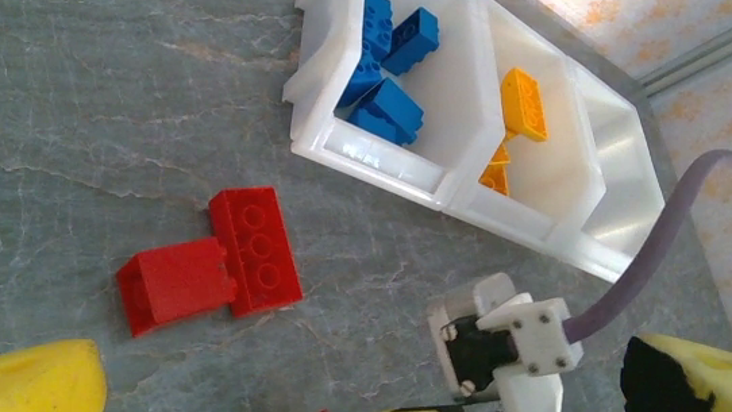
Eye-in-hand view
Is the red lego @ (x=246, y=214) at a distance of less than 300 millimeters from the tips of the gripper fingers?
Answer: Yes
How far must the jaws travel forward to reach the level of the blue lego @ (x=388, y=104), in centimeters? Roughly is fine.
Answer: About 28 centimeters along the axis.
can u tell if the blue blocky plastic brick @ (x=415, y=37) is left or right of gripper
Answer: Right.
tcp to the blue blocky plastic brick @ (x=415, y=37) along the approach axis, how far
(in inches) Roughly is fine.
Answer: The blue blocky plastic brick @ (x=415, y=37): 13 inches.
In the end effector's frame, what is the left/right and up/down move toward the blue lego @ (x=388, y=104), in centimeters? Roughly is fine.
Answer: You'd move 2 centimeters right and 5 centimeters down.
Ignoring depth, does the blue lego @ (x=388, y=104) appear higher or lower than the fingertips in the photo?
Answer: The blue lego @ (x=388, y=104) is higher in the photo.
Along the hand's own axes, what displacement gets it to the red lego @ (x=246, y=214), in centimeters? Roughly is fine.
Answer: It's 6 centimeters left, 7 centimeters down and 17 centimeters forward.
